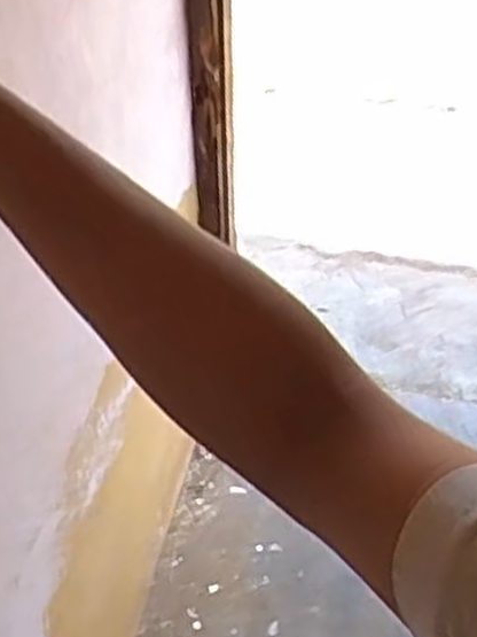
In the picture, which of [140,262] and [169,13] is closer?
[140,262]

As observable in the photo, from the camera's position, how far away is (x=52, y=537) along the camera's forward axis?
3.699 ft

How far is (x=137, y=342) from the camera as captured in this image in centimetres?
40.9

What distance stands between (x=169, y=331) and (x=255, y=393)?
0.049 metres

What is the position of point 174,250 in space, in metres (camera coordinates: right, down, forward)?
(-0.029, -0.030, 0.394)

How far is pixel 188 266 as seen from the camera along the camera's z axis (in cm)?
39.5

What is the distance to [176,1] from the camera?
127.3cm

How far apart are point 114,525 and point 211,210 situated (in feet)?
2.073

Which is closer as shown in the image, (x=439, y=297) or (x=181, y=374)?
(x=181, y=374)

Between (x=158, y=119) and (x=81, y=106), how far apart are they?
37.3 cm

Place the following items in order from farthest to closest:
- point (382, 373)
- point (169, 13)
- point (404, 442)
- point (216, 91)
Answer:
1. point (382, 373)
2. point (216, 91)
3. point (169, 13)
4. point (404, 442)

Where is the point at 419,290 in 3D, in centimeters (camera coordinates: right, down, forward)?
(46.6, -7.0, 228.2)

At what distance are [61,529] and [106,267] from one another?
838mm

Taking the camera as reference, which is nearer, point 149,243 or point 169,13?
point 149,243

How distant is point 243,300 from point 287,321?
2.2 centimetres

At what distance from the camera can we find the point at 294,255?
2.372 m

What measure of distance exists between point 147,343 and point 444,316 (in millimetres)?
1934

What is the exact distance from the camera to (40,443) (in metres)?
1.041

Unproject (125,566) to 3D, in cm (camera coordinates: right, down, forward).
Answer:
(-22.3, 48.8, 170.1)

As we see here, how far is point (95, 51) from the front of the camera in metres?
0.980

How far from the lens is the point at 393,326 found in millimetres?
2231

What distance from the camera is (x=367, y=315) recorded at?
88.44 inches

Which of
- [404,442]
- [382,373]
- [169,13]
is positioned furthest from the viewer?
[382,373]
